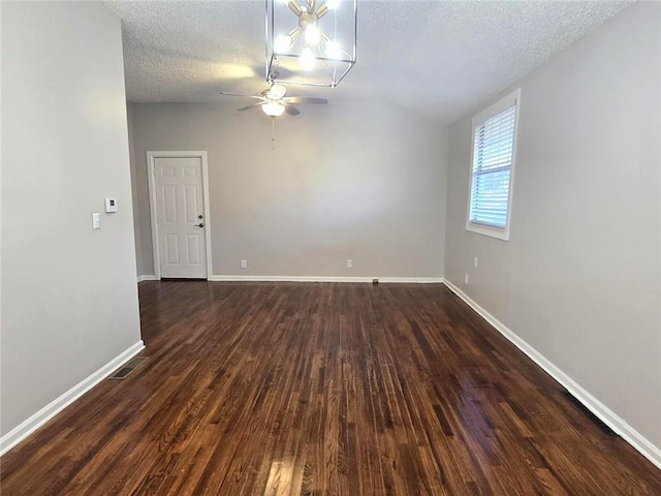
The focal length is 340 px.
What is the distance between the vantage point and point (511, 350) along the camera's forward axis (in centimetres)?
299

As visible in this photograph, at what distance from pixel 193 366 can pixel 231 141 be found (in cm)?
368

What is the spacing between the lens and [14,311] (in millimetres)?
1835

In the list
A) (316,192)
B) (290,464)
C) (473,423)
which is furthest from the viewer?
(316,192)

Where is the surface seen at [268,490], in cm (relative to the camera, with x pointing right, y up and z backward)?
(-28, -109, -153)

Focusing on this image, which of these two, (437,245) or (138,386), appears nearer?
(138,386)

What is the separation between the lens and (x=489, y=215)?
12.7 ft

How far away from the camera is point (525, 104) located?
3.05 metres

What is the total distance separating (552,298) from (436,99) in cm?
287

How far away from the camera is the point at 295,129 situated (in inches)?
205

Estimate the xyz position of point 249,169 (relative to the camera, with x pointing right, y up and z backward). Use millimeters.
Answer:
(-1268, 1220, -5320)

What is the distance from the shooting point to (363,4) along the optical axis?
251 cm

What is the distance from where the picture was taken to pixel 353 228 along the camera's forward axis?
17.7 feet

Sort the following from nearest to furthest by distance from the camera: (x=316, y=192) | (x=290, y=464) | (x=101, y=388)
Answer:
(x=290, y=464), (x=101, y=388), (x=316, y=192)

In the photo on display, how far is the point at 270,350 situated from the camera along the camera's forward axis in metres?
2.97

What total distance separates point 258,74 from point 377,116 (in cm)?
197

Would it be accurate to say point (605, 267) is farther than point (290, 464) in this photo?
Yes

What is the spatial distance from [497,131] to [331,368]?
302cm

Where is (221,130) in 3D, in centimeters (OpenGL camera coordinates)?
(-168, 181, -524)

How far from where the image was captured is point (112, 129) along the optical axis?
2.62 meters

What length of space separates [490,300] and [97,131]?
393 centimetres

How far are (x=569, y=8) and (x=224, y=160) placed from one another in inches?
177

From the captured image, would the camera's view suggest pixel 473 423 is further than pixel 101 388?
No
